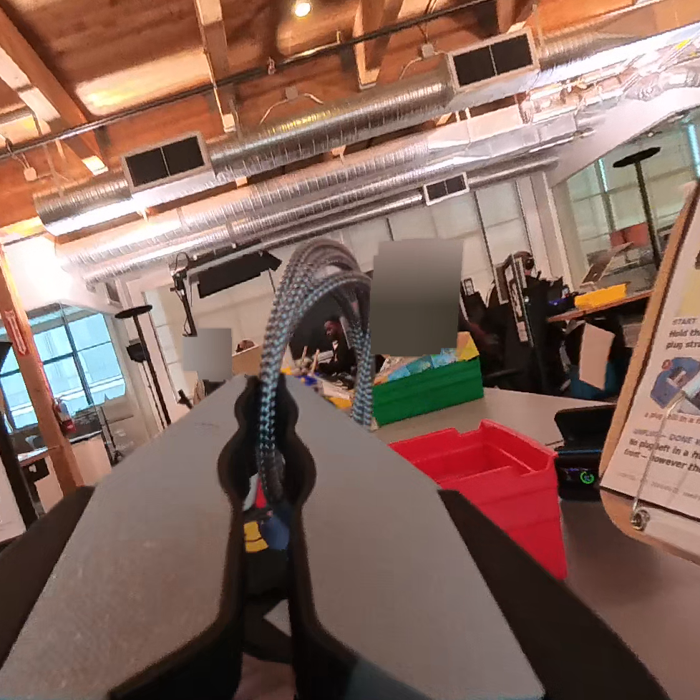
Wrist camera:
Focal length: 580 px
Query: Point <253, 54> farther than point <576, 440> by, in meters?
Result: 4.35
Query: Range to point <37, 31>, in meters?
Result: 3.77
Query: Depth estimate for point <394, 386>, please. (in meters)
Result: 1.43
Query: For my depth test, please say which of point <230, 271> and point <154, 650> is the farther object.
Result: point <230, 271>
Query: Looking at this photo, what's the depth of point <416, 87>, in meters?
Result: 5.05
